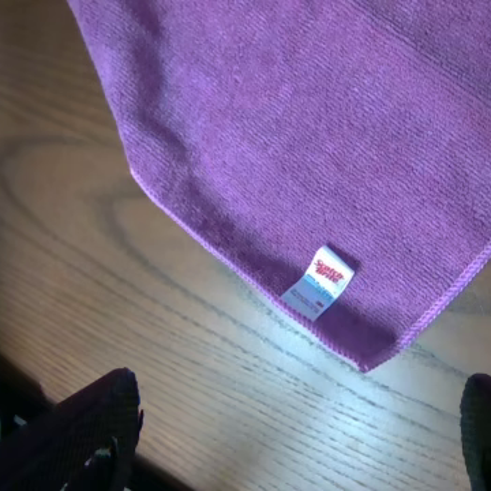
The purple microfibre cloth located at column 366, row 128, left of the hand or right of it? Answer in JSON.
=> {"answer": "right"}
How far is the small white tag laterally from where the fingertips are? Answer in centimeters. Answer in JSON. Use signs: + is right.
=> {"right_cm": 0.8}
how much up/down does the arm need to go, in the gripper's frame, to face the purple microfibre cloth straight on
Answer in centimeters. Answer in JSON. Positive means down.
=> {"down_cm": -3.5}
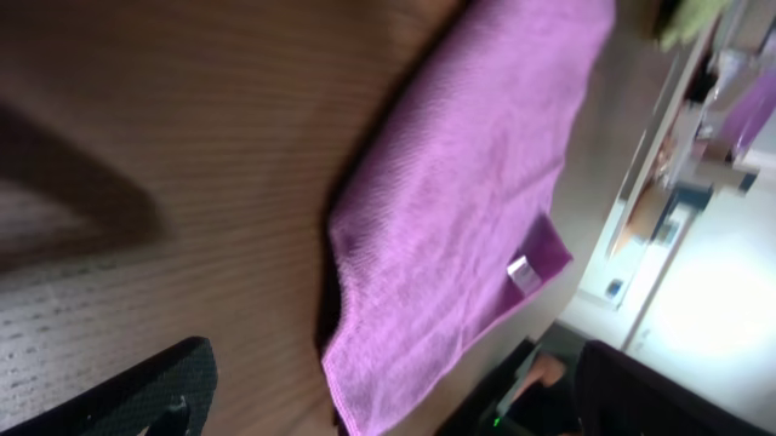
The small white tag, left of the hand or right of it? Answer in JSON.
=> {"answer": "right"}
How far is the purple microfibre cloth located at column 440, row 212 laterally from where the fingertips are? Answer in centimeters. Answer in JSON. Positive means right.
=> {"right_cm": 2.9}
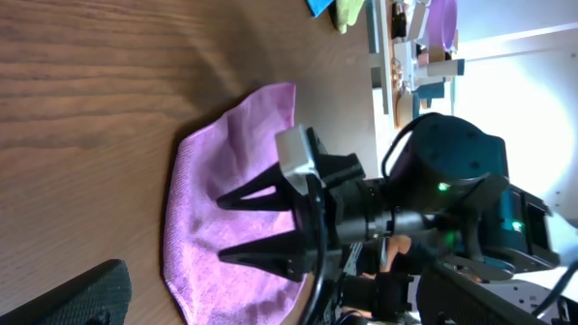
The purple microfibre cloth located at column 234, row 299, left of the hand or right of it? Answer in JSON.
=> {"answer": "left"}
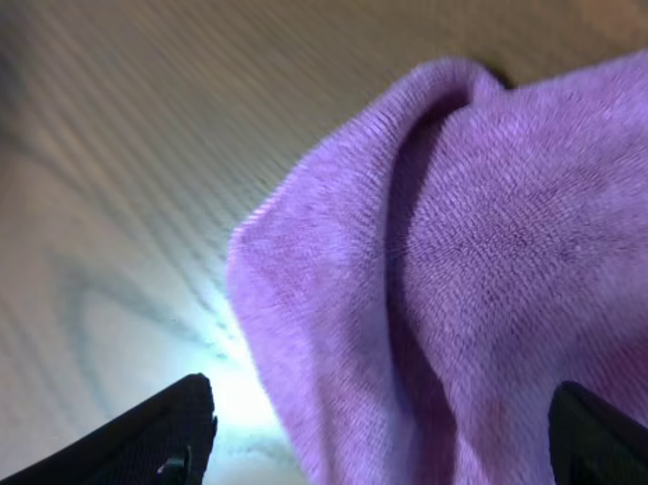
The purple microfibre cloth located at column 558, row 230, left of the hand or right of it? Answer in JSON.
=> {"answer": "right"}
